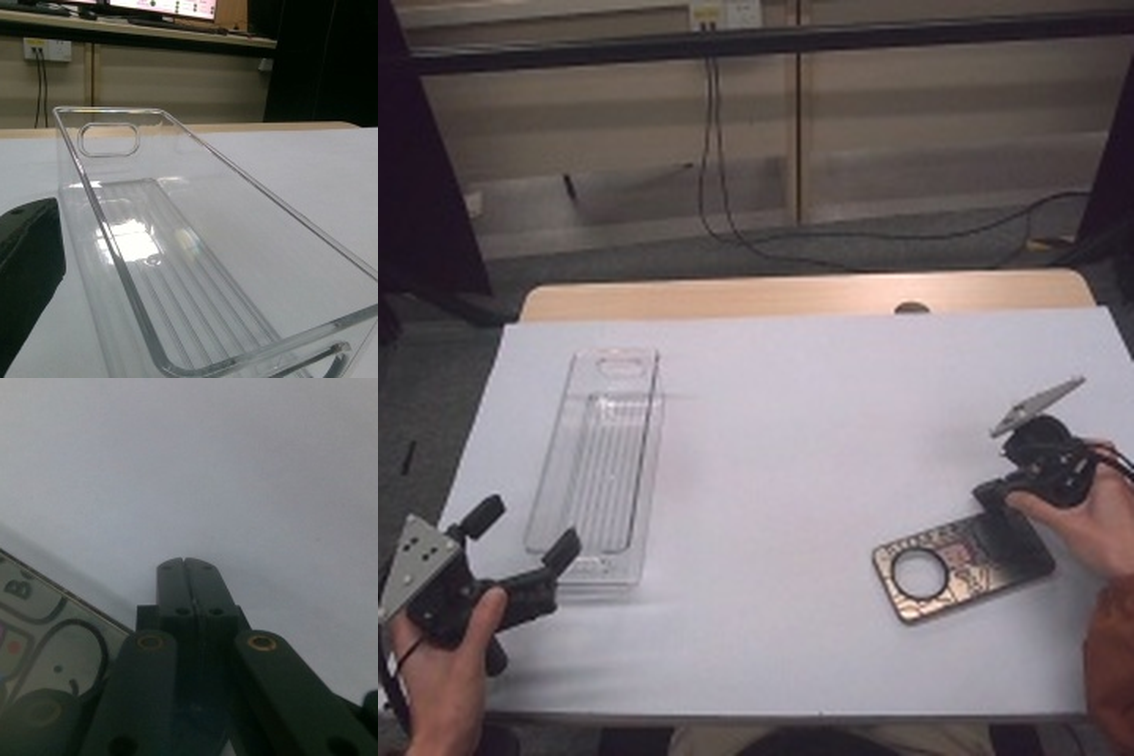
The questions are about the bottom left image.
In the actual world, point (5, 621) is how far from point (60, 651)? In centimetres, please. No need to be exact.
Approx. 2 cm.

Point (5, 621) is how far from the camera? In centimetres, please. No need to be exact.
Approx. 9 cm.

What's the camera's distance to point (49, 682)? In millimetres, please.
Approx. 87 mm.

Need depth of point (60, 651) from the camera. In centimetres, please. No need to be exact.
Approx. 9 cm.

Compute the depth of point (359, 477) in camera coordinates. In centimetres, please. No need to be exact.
Approx. 12 cm.

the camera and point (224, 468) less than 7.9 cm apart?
No.

